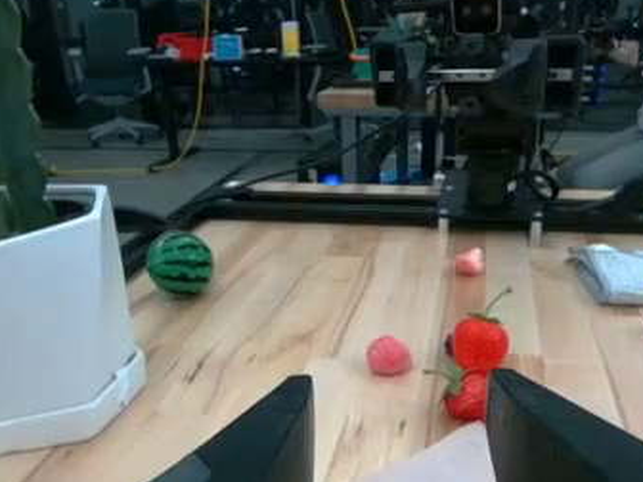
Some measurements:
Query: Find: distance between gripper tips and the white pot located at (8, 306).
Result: About 12.0 in.
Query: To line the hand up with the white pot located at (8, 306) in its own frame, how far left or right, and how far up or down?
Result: 7.7 in to the left; 2.8 in down.
